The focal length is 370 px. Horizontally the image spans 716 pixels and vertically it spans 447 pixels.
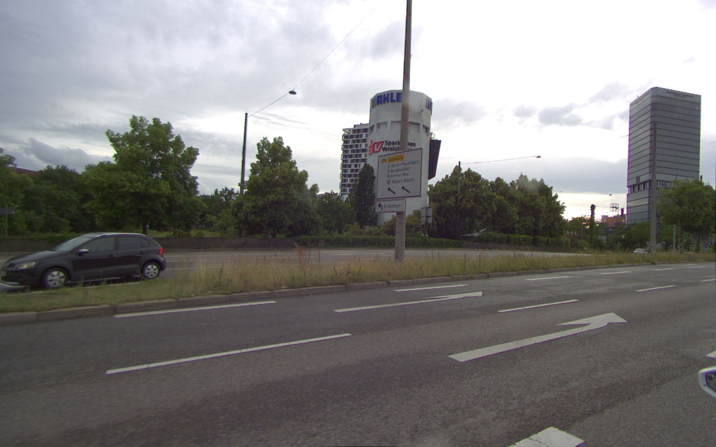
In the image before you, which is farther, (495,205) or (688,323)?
(495,205)

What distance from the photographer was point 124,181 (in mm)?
24089

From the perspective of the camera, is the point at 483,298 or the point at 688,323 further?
the point at 483,298

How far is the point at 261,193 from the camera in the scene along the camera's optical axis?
3118 centimetres

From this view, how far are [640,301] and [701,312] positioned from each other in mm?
1081

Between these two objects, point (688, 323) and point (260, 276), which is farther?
point (260, 276)

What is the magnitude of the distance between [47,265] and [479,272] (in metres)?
13.6

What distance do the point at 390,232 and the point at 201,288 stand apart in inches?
1239

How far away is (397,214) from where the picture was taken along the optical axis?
4185 centimetres

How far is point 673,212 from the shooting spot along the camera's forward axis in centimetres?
4009

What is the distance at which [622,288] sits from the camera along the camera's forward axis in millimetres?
10250

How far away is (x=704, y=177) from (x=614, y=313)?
5749 cm

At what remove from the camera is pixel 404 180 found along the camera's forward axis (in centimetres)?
1407

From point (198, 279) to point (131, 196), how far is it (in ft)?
66.6

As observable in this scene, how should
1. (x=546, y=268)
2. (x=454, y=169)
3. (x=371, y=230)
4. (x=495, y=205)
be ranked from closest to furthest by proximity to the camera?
(x=546, y=268)
(x=371, y=230)
(x=454, y=169)
(x=495, y=205)

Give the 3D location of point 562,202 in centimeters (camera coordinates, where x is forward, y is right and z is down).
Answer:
(7837, 4303, -486)

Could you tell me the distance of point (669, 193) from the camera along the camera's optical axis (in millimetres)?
41356

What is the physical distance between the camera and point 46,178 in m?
77.3

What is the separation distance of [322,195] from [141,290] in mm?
69305

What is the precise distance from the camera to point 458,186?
50.2 metres

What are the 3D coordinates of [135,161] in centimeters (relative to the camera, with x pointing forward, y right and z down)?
(2562, -1571, -432)

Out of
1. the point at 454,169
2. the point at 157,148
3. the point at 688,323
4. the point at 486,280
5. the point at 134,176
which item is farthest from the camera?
the point at 454,169

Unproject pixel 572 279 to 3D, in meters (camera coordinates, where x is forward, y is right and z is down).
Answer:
(12.08, 6.97, 1.68)
